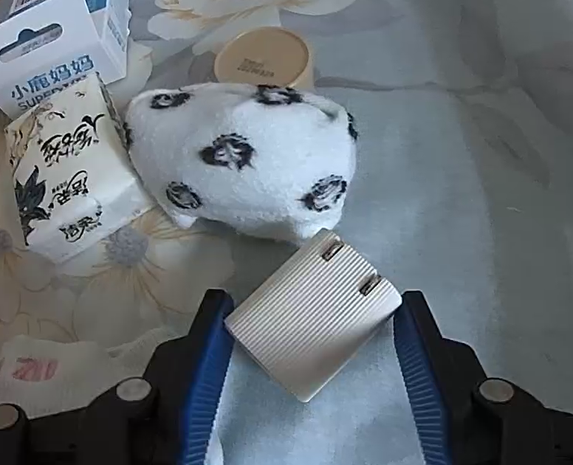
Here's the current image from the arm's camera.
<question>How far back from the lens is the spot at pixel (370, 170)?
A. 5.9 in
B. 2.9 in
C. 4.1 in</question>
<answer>A</answer>
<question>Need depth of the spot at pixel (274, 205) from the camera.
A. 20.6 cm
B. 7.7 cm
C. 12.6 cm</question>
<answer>C</answer>
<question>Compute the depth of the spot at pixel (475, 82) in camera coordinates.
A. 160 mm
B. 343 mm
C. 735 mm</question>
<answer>A</answer>
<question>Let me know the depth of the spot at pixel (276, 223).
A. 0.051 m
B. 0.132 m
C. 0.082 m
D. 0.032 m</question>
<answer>B</answer>
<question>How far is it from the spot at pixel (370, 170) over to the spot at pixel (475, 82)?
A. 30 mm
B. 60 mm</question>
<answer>B</answer>
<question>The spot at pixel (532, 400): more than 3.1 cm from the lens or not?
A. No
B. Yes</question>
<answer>B</answer>
